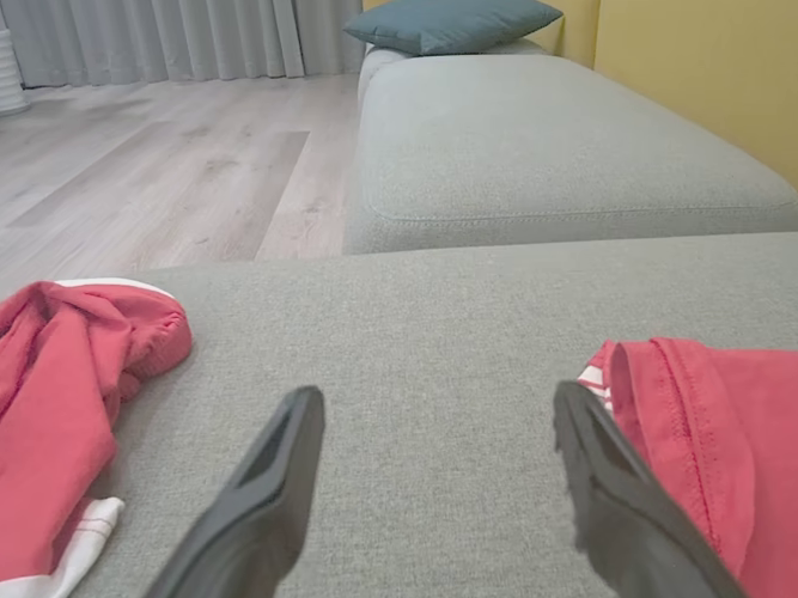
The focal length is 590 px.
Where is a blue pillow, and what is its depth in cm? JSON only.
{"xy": [464, 18], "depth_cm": 159.0}
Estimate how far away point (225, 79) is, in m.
3.454
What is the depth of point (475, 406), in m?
0.303
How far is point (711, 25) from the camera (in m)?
0.964
